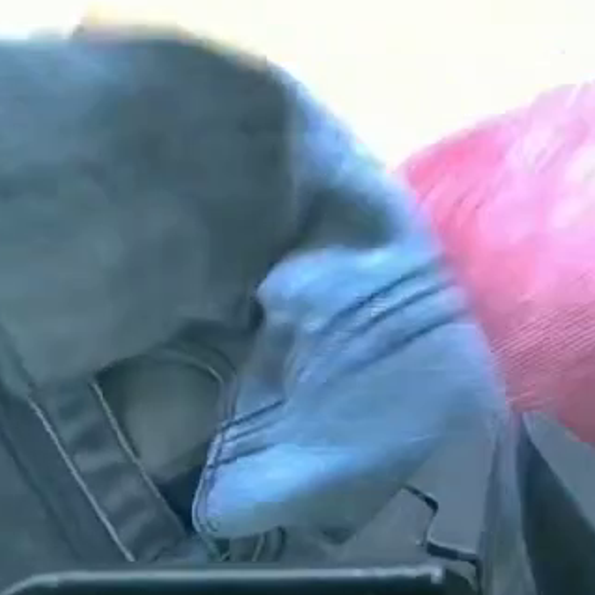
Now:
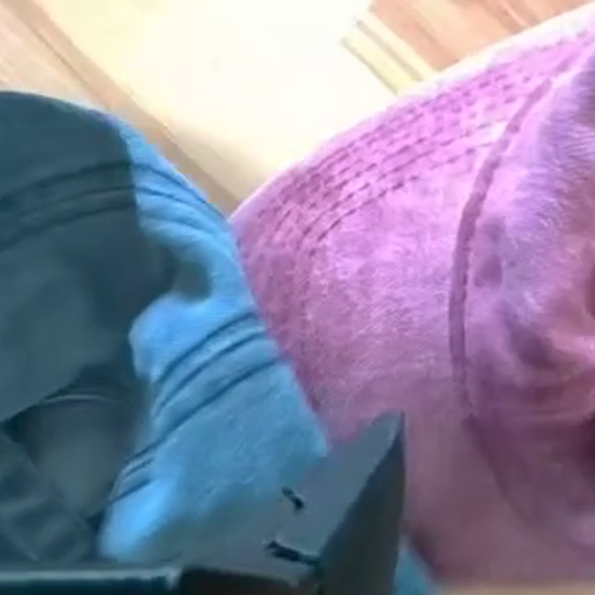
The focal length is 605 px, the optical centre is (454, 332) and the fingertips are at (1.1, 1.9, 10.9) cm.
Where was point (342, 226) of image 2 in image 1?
[510, 187]
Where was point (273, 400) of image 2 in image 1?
[457, 354]
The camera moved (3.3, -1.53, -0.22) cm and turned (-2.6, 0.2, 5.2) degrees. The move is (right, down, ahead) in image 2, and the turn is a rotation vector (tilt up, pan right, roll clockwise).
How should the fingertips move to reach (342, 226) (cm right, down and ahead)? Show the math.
In image 1: (510, 187)
Lens distortion: small
With the camera's turn undone = (510, 187) rotated by (2.6, -0.2, -5.2) degrees = (494, 153)
Parallax in x = 494 - 342 = 152 px
Pixels from centre = 494 - 454 = 40 px
Depth = (focal length * move right - pixels from centre * move ahead) / parallax = (605 * 3.3 - 40 * (-0.22)) / 152 = (1996.5 - (-8.8)) / 152 = 2005.3 / 152 = 13.2 cm
Right of the camera = (x - centre x) * depth / focal length = (342 - 454) * 13.2 / 605 = -2.4 cm
Down from the camera = (y - centre y) * depth / focal length = (226 - 332) * 13.2 / 605 = -2.3 cm
From the fingertips = (right, down, depth) - fingertips = (-2.4, -2.3, 13.2) - (1.1, 1.9, 10.9) = (-3.5, -4.2, 2.3) cm
Between the fingers? no
